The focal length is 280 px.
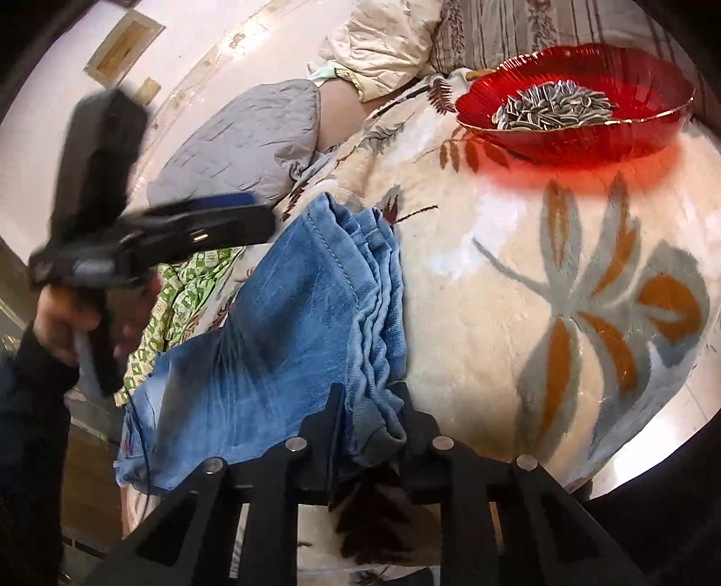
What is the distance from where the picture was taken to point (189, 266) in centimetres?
62.6

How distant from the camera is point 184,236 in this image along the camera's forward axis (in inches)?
3.54

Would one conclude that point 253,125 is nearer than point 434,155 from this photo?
No

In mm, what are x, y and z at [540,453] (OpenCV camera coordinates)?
(67, 52, 81)

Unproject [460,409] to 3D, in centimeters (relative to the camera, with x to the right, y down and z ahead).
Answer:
(4.0, 3.8, 10.6)

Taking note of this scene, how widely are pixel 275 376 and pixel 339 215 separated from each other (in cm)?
11.1

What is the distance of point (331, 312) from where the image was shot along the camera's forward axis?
0.15 m

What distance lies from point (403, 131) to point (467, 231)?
280mm

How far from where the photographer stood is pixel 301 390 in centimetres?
15.2

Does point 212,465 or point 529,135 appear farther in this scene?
point 529,135

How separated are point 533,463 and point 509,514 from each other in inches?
0.68

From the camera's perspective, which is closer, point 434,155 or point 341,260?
point 341,260

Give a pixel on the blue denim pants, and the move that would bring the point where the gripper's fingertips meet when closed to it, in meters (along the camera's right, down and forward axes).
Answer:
(289, 325), offset (-0.049, -0.031, 0.042)

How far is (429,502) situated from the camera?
66mm

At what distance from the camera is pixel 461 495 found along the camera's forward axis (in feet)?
0.18

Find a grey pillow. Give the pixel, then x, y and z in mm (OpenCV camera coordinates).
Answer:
(244, 149), at (-265, -370, 487)

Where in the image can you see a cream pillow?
(383, 45)

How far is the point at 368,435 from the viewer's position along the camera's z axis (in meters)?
0.09

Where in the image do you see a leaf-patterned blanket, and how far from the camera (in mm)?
(563, 280), 100 mm

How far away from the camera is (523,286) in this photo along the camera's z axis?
11.3cm

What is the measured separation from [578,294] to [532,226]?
0.05m
